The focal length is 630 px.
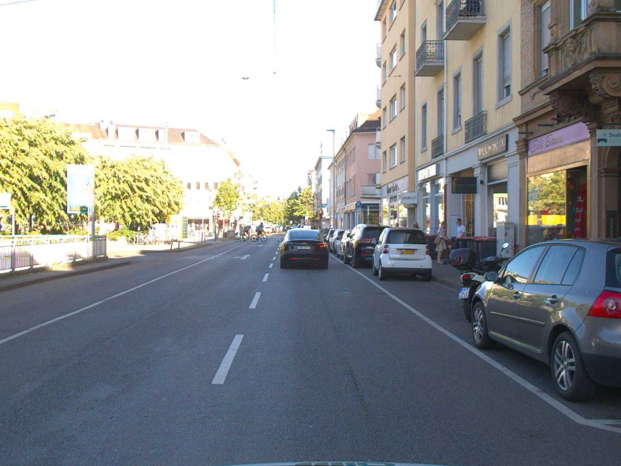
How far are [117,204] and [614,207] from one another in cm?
4109

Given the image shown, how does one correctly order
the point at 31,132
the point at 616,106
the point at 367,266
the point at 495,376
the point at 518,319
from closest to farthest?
the point at 495,376, the point at 518,319, the point at 616,106, the point at 367,266, the point at 31,132

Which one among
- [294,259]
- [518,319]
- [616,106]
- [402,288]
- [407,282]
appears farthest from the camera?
[294,259]

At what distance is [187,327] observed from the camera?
31.8 ft

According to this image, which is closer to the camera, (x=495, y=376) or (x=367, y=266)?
(x=495, y=376)

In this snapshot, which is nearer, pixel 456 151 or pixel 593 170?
pixel 593 170

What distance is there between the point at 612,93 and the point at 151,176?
4448 cm

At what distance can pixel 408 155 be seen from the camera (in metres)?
37.4

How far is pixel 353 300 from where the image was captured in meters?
13.4

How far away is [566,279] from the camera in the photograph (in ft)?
20.4

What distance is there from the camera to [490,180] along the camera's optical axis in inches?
907

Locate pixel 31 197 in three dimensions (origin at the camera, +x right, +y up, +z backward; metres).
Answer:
(-16.04, 1.97, -36.04)

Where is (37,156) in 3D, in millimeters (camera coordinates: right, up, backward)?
(-15598, 4157, -35813)

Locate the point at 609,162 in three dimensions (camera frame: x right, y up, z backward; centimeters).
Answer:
(667, 149, -1395)

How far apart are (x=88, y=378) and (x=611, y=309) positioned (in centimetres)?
500

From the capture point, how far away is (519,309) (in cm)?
695

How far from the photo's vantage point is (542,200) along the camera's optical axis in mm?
17997

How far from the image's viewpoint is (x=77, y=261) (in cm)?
2438

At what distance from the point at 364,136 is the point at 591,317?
62.4 meters

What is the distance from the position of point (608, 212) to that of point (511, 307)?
7937 mm

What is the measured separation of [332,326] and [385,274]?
9.16 meters

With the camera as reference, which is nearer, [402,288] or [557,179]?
[402,288]

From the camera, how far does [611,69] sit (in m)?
12.1
